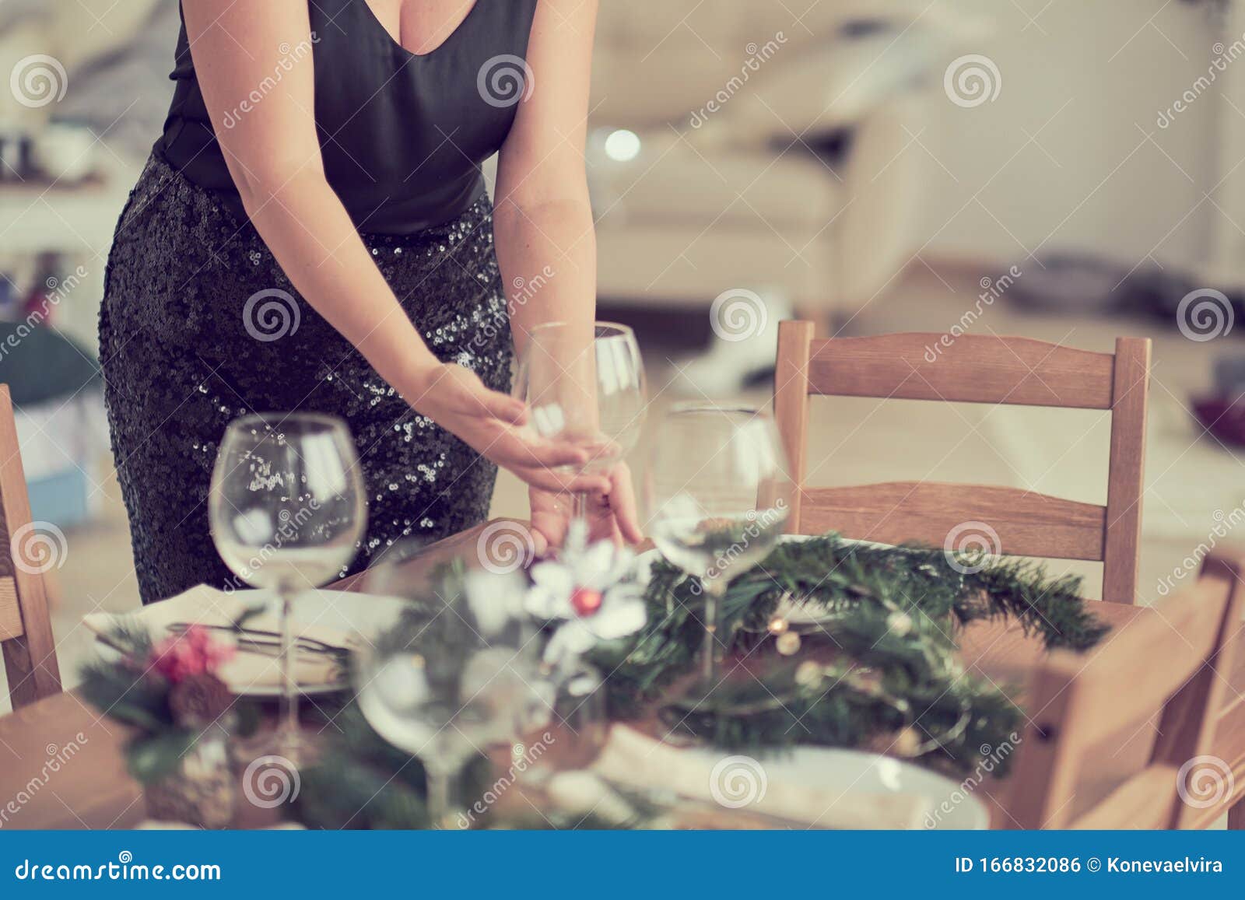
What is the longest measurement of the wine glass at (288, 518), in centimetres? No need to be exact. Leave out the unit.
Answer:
22
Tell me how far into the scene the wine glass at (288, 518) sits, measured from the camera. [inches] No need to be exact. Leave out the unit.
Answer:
49
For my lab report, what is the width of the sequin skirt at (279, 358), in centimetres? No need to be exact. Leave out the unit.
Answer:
40
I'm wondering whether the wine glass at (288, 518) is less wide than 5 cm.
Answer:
No
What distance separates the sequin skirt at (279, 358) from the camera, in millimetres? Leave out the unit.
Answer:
1961
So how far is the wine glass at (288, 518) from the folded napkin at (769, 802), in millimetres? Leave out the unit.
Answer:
351
